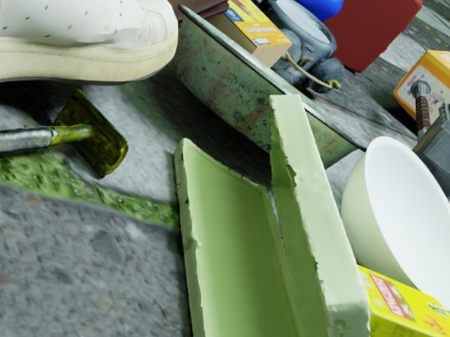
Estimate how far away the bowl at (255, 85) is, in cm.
57.5
